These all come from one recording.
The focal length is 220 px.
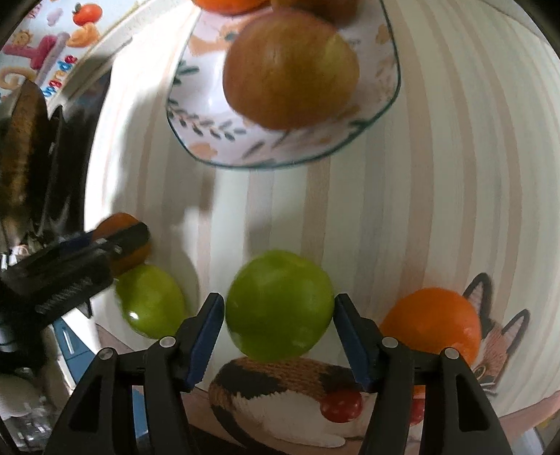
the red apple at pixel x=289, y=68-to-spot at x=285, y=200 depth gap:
6.3 centimeters
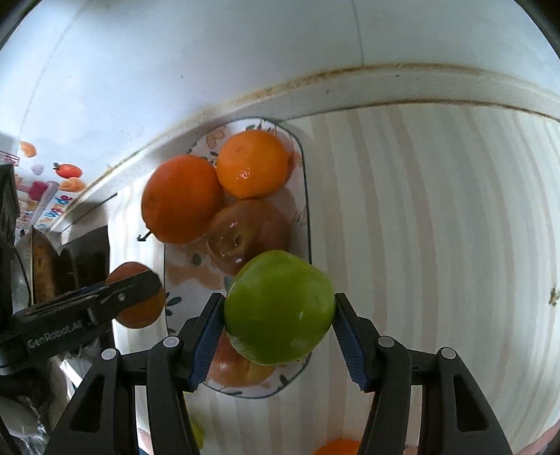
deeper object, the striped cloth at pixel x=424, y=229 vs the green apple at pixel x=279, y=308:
the striped cloth
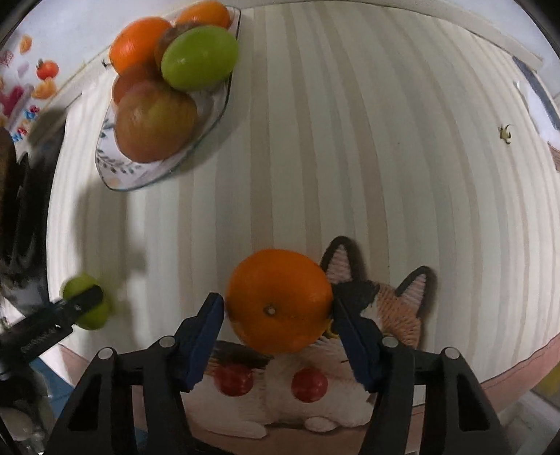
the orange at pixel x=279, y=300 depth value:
10.9 centimeters
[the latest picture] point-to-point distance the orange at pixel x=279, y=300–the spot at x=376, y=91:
18.7 centimeters
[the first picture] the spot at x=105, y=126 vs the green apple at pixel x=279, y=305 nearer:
the green apple at pixel x=279, y=305
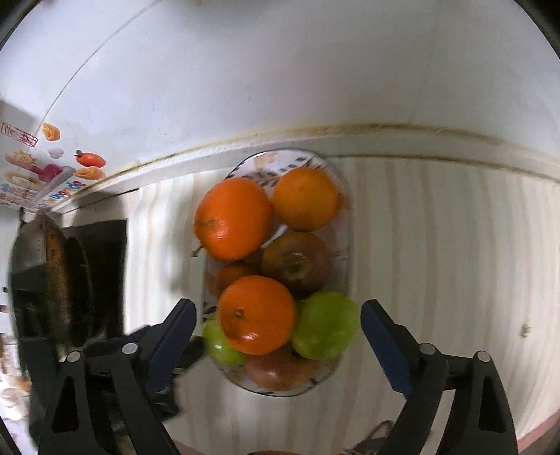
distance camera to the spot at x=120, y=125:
19.4 centimeters
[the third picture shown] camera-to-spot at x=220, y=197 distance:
16.9 centimeters
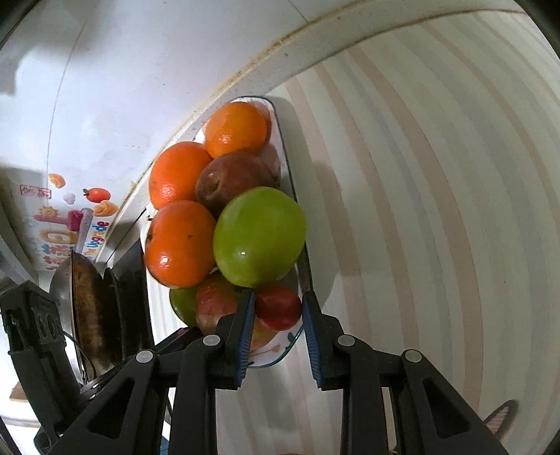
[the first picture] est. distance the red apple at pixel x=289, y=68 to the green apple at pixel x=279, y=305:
9.8 centimeters
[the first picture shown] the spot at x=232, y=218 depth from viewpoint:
15.1 centimeters
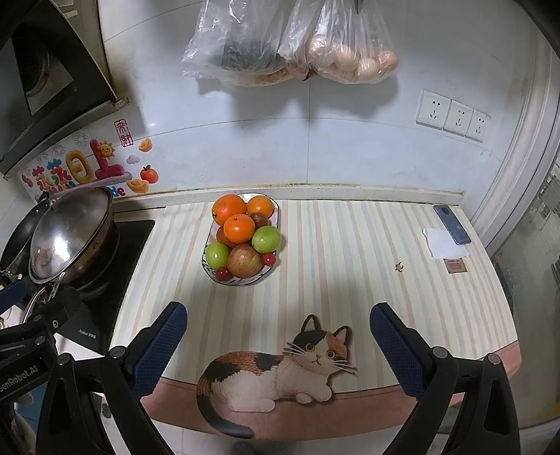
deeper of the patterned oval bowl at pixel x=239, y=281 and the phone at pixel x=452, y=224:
the phone
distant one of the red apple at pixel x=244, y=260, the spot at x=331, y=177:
the spot at x=331, y=177
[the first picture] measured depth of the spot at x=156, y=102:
17.7 centimeters
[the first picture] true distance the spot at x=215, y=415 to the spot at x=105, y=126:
38.0 centimeters
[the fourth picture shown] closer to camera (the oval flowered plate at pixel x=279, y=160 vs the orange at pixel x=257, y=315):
the orange
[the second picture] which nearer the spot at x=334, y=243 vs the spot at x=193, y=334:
the spot at x=193, y=334
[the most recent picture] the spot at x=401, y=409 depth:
25.1 centimeters
